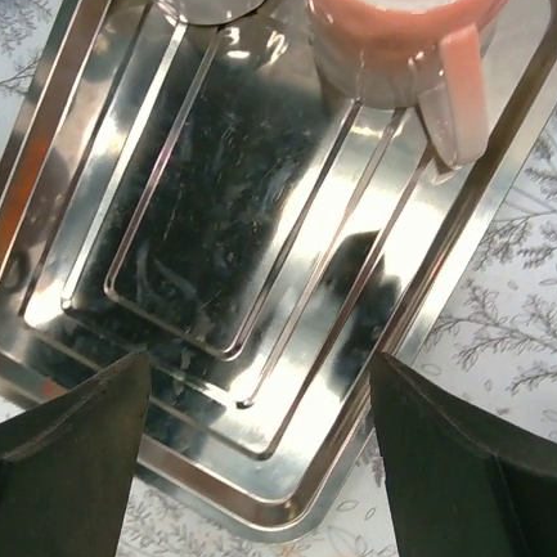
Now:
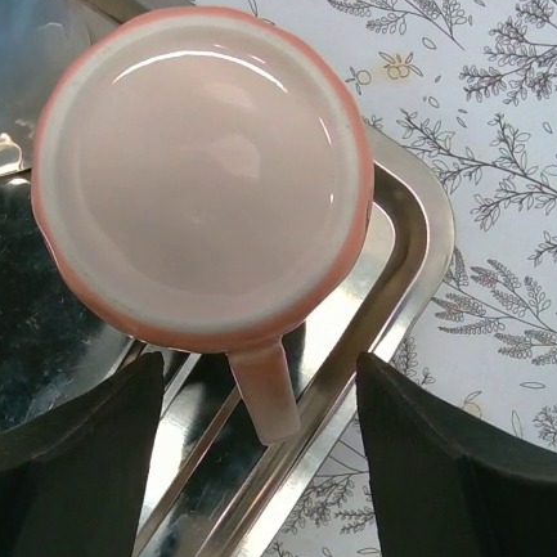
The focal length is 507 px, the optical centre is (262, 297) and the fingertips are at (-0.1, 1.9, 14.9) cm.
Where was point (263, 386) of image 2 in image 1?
[465, 74]
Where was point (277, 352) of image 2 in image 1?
[474, 37]
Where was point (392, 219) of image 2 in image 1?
out of view
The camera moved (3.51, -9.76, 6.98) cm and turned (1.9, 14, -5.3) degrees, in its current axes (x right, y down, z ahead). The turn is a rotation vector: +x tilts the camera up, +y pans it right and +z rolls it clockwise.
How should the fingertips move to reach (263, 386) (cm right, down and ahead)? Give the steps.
Same point in image 1: (465, 74)
Lens distortion: small
With the camera's turn undone = (465, 74) rotated by (-1.9, -14, 5.3) degrees = (347, 120)
Shift in y = 120 - 386 = -266 px
Pixels from centre = 120 - 297 = -177 px
Depth = (focal length * move down - pixels from centre * move ahead) / shift = (507 * (-9.76) - (-177) * 6.98) / (-266) = (-4948.32 - (-1235.46)) / (-266) = -3712.86 / (-266) = 14.0 cm
Right of the camera = (x - centre x) * depth / focal length = (263 - 262) * 14.0 / 507 = 0.0 cm
Down from the camera = (y - centre y) * depth / focal length = (386 - 297) * 14.0 / 507 = 2.5 cm
From the fingertips = (right, down, depth) - fingertips = (0.0, 2.5, 14.0) - (-0.1, 1.9, 14.9) = (0.1, 0.6, -0.9) cm
Between the fingers? yes
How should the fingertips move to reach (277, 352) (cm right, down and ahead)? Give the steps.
Same point in image 1: (474, 37)
Lens distortion: small
With the camera's turn undone = (474, 37) rotated by (-1.9, -14, 5.3) degrees = (357, 89)
Shift in y = 89 - 352 = -263 px
Pixels from centre = 89 - 297 = -208 px
Depth = (focal length * move down - pixels from centre * move ahead) / shift = (507 * (-9.76) - (-208) * 6.98) / (-263) = (-4948.32 - (-1451.84)) / (-263) = -3496.48 / (-263) = 13.3 cm
Right of the camera = (x - centre x) * depth / focal length = (277 - 262) * 13.3 / 507 = 0.4 cm
Down from the camera = (y - centre y) * depth / focal length = (352 - 297) * 13.3 / 507 = 1.4 cm
From the fingertips = (right, down, depth) - fingertips = (0.4, 1.4, 13.3) - (-0.1, 1.9, 14.9) = (0.5, -0.5, -1.6) cm
Between the fingers? maybe
